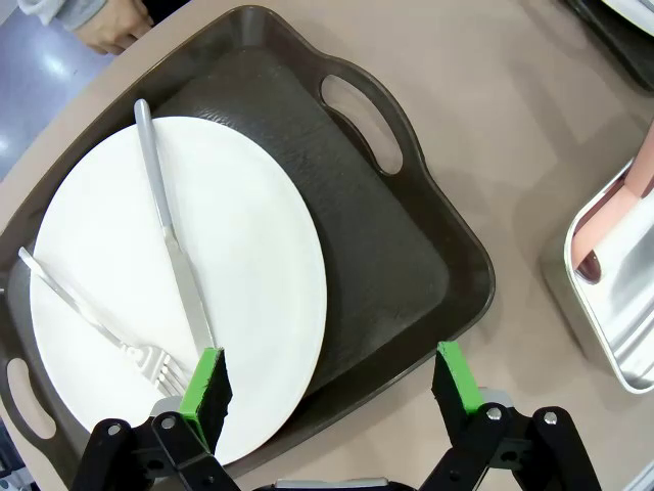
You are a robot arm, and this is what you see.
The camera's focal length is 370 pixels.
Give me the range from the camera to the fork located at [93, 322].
24.4 cm
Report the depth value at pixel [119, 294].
24.1 cm
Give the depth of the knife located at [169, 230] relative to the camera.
23.9 cm
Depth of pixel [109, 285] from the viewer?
24.2 cm
